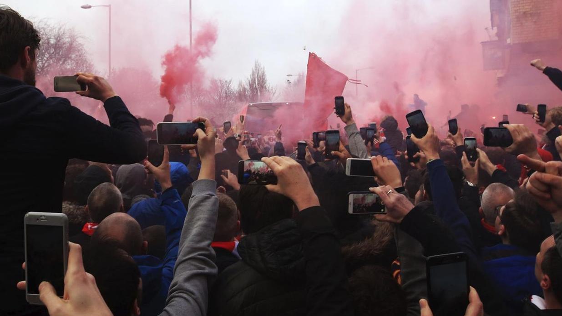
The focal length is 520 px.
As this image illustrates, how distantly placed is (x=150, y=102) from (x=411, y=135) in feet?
78.5

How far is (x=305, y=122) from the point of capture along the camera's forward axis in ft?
42.9

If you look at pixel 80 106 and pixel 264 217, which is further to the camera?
pixel 80 106

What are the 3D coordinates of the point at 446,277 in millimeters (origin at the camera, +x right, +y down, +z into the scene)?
(431, 311, 1373)

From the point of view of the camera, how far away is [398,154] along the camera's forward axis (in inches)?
335

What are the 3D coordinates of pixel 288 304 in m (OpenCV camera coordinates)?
(0.03, 0.62, 2.21)

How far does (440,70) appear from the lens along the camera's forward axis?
77.2 feet

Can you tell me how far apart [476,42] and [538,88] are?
14.8ft

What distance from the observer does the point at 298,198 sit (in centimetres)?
195

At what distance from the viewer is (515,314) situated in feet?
9.23

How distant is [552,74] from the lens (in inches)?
229

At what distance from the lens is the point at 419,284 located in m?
2.28

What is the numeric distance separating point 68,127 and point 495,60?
2596cm

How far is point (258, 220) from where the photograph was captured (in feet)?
8.12

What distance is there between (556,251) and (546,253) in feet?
0.18

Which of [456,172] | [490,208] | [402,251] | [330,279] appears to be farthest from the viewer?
[456,172]

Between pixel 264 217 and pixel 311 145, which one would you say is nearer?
pixel 264 217

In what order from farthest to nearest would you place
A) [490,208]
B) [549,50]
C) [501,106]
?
[501,106]
[549,50]
[490,208]

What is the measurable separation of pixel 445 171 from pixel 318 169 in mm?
2136

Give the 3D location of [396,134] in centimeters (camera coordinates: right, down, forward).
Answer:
(217, -44, 978)

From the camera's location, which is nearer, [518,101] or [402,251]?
[402,251]

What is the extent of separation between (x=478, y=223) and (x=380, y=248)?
64.0 inches

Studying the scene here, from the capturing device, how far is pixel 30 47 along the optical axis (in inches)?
80.8
